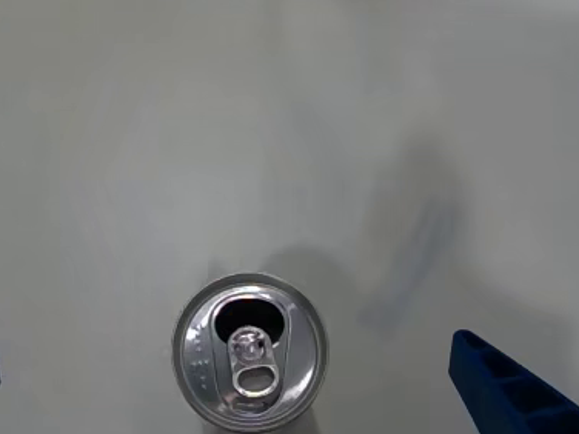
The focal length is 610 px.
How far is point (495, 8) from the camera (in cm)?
39.1
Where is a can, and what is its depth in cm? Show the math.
Pixel: (247, 353)
Edges: (173, 354), (327, 354)
Apparent size = 327 - 173 = 154 px
Physical size ≈ 5.2 cm
Distance = focal length · physical size / apparent size = 610 · 5.2 / 154 = 20.6 cm
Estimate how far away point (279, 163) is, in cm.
34.6
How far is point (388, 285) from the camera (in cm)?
31.2
